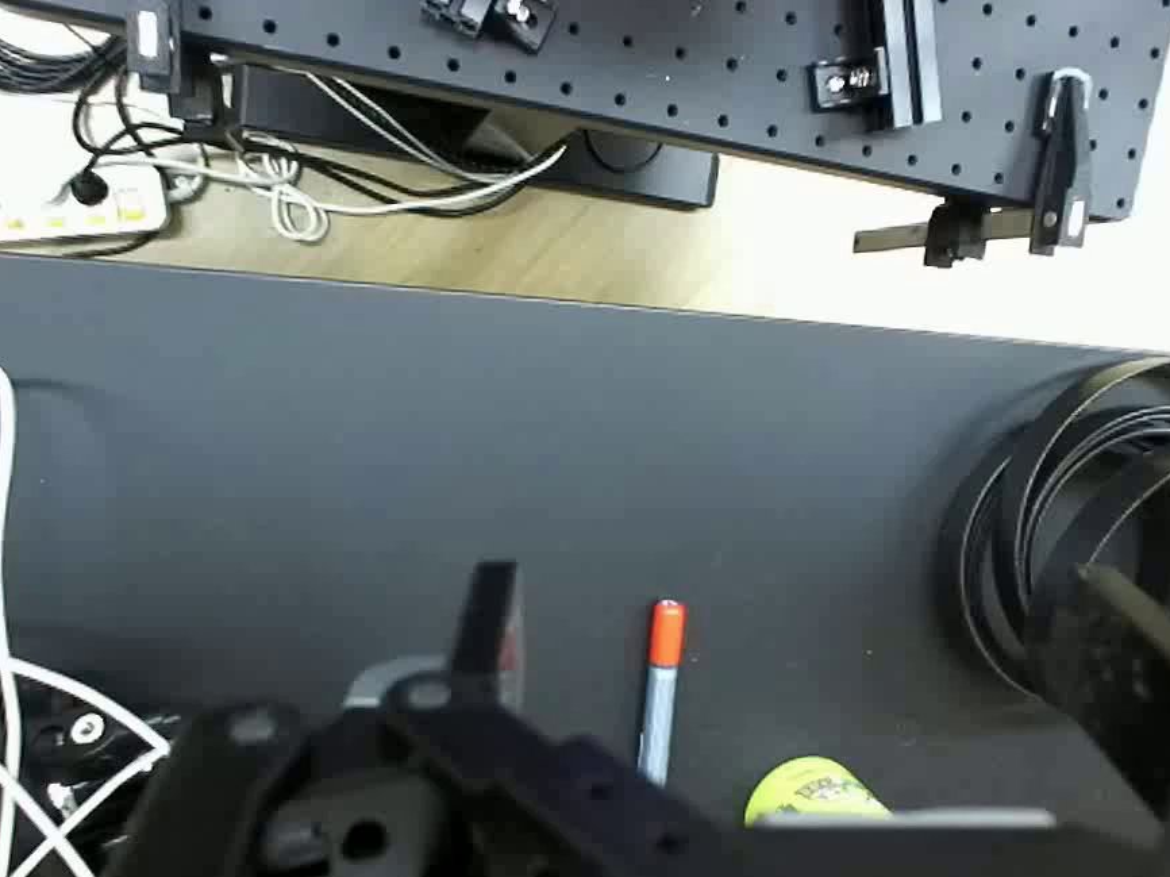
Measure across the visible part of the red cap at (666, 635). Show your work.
True size ≈ 4.1 cm
Edge pixels: (663, 667), (670, 601)
Size in pixels = sqrt((670 - 663)^2 + (667 - 601)^2) = 66 px
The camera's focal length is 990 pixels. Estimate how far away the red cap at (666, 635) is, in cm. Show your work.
Depth = focal length * true size / size in pixels = 990 * 4.1 / 66 = 61.5 cm
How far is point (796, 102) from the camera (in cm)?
55.7
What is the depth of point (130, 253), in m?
1.222
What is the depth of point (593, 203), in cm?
135.6
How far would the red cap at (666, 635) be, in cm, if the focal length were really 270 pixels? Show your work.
Depth = focal length * true size / size in pixels = 270 * 4.1 / 66 = 16.8 cm
